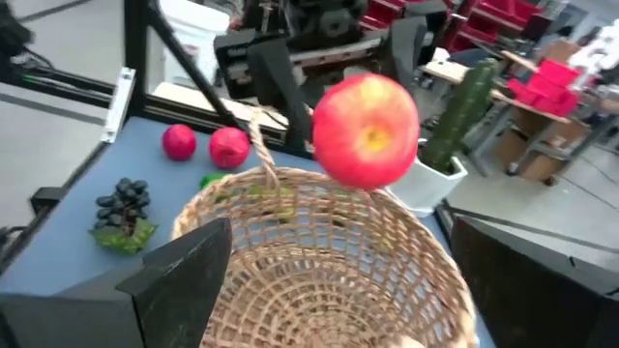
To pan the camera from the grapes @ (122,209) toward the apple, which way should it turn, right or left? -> right
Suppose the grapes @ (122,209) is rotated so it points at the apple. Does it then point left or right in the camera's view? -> right
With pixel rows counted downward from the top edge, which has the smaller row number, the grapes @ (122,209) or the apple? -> the apple
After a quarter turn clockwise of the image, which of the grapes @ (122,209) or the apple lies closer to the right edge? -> the apple
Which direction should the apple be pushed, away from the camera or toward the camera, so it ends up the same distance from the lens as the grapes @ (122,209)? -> away from the camera
